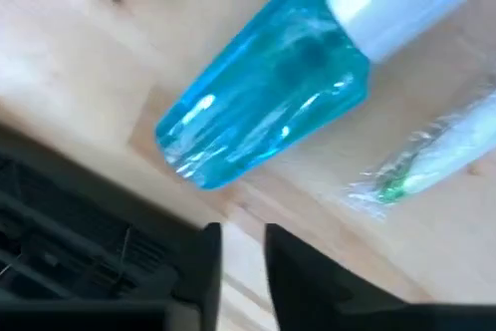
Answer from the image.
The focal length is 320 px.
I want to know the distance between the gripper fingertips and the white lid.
About 7.1 centimeters.

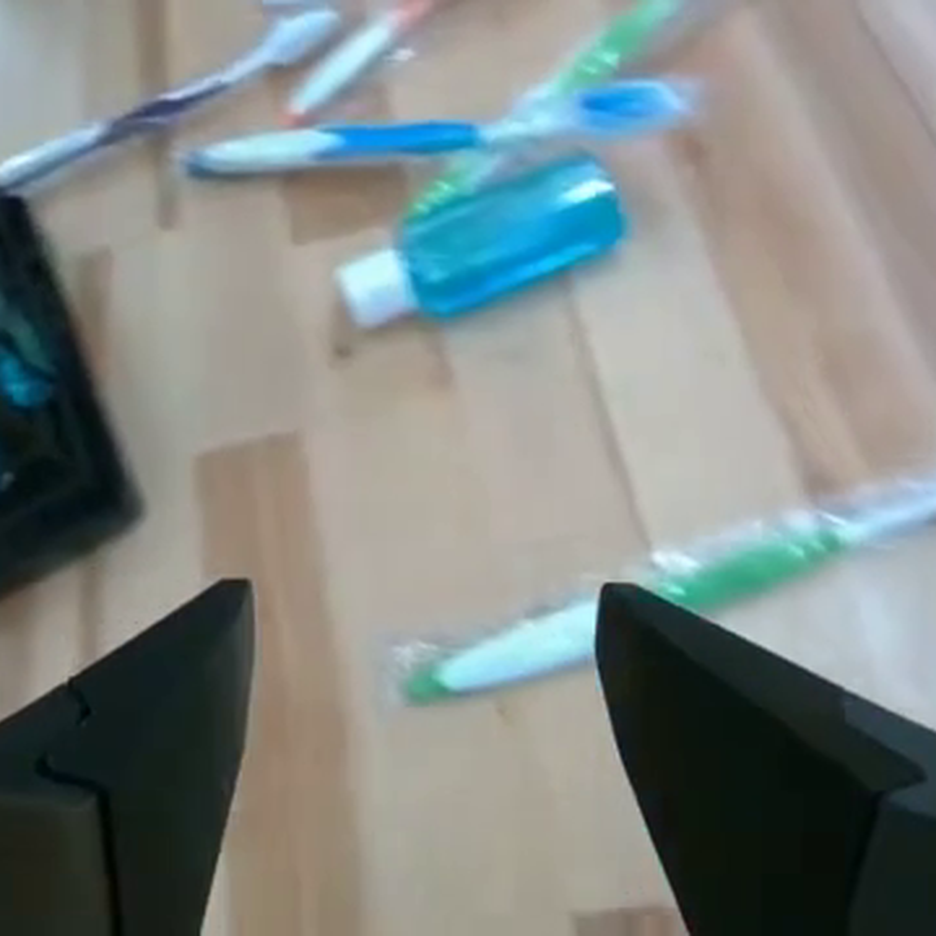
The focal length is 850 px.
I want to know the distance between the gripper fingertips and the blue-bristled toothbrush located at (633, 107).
About 21.7 centimeters.

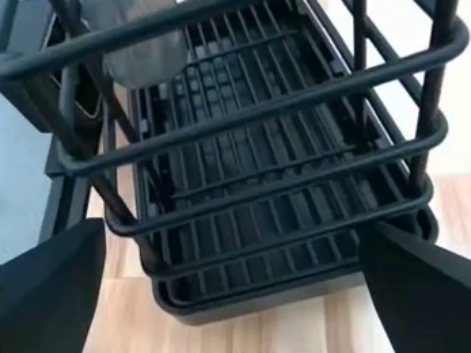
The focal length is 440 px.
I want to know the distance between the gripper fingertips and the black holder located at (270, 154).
About 6.5 centimeters.

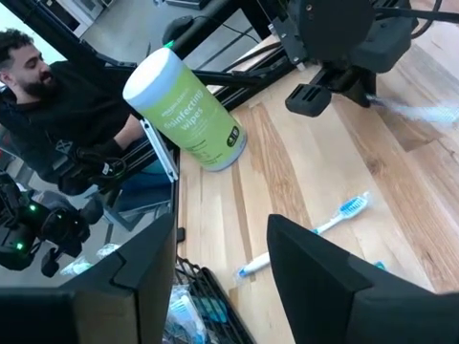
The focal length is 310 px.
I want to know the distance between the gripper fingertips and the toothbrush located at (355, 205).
About 30.3 centimeters.

